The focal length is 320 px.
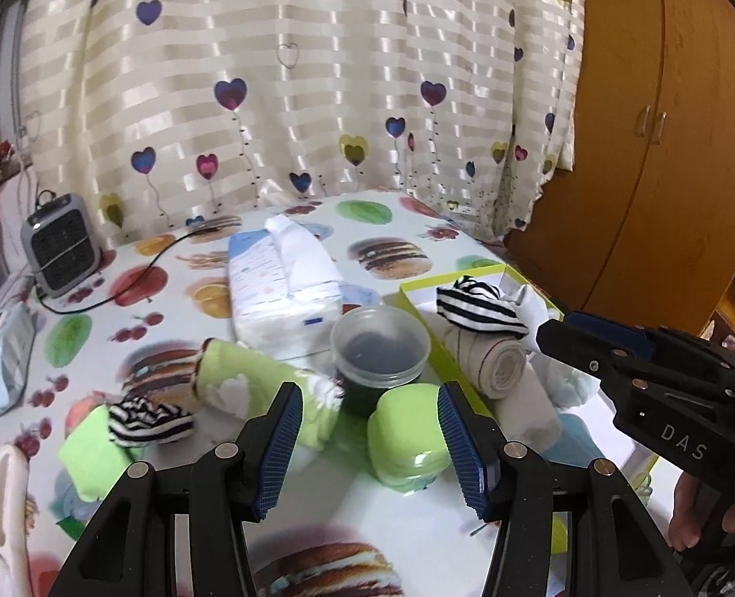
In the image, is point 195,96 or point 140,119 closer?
point 140,119

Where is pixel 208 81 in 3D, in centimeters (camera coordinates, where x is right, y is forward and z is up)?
(-27.8, 40.6, 38.4)

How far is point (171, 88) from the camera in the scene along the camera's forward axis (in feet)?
1.186

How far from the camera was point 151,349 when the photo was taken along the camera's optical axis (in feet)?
0.841

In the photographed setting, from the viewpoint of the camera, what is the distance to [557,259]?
0.938 metres

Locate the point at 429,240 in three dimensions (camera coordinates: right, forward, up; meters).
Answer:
(0.091, 0.451, 0.086)

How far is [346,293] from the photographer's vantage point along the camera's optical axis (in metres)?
0.347

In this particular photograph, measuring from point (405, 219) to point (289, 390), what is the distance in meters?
0.429

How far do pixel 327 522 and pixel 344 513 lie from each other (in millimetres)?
13

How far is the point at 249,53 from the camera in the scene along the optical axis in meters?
0.397

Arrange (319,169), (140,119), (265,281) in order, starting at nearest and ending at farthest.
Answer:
1. (265,281)
2. (140,119)
3. (319,169)

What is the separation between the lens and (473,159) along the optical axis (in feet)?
2.583

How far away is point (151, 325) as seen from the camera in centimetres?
28.1

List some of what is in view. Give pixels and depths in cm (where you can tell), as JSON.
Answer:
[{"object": "tissue pack", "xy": [287, 292], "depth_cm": 23.5}, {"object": "table", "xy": [318, 533], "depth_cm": 15.7}, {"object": "clear round tub", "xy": [379, 346]}, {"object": "small striped sock", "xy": [148, 420], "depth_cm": 16.5}, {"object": "green sponge", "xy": [89, 458]}, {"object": "small grey heater", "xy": [59, 251]}]

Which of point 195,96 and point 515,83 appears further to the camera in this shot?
point 515,83

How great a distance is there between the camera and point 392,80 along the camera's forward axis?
52.7cm

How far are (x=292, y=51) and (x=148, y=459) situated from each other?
0.608 meters

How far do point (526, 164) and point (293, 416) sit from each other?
3.199ft
